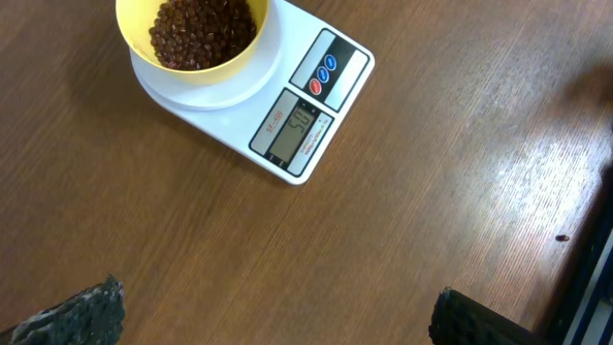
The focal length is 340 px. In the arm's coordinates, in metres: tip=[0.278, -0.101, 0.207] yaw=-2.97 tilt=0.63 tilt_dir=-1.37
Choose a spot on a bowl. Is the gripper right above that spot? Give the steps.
Bowl: pixel (134, 30)
Spot straight below the gripper: (287, 264)
Gap right in the picture ≈ -0.125 m
Gap up in the picture ≈ 0.188 m
Picture right, in the arm's axes = (cos(yaw), sin(yaw)) = (cos(-2.97), sin(-2.97)) = (-0.985, -0.171)
Picture up, in the arm's axes = (-sin(yaw), cos(yaw)) = (0.171, -0.985)
Move = gap right × picture right + gap up × picture up = -0.125 × (-0.985, -0.171) + 0.188 × (0.171, -0.985) = (0.155, -0.164) m
Target = tip + move = (0.278, -0.101) + (0.155, -0.164) = (0.433, -0.265) m
Length of the move = √(0.155² + (-0.164)²) = 0.226 m
Lined up (within 0.02 m)? 0.226 ≥ 0.02, so no
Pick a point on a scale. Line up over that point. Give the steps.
Scale: pixel (272, 112)
Spot straight below the gripper: (287, 264)
Gap right in the picture ≈ -0.014 m
Gap up in the picture ≈ 0.140 m
Picture right, in the arm's axes = (cos(yaw), sin(yaw)) = (cos(-2.97), sin(-2.97)) = (-0.985, -0.171)
Picture up, in the arm's axes = (-sin(yaw), cos(yaw)) = (0.171, -0.985)
Move = gap right × picture right + gap up × picture up = -0.014 × (-0.985, -0.171) + 0.140 × (0.171, -0.985) = (0.038, -0.136) m
Target = tip + move = (0.278, -0.101) + (0.038, -0.136) = (0.316, -0.237) m
Length of the move = √(0.038² + (-0.136)²) = 0.141 m
Already lined up (within 0.02 m)? 0.141 ≥ 0.02, so no
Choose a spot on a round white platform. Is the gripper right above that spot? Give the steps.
Round white platform: pixel (222, 94)
Spot straight below the gripper: (287, 264)
Gap right in the picture ≈ -0.058 m
Gap up in the picture ≈ 0.149 m
Picture right, in the arm's axes = (cos(yaw), sin(yaw)) = (cos(-2.97), sin(-2.97)) = (-0.985, -0.171)
Picture up, in the arm's axes = (-sin(yaw), cos(yaw)) = (0.171, -0.985)
Move = gap right × picture right + gap up × picture up = -0.058 × (-0.985, -0.171) + 0.149 × (0.171, -0.985) = (0.083, -0.137) m
Target = tip + move = (0.278, -0.101) + (0.083, -0.137) = (0.361, -0.238) m
Length of the move = √(0.083² + (-0.137)²) = 0.160 m
Lined up (within 0.02 m)? 0.160 ≥ 0.02, so no
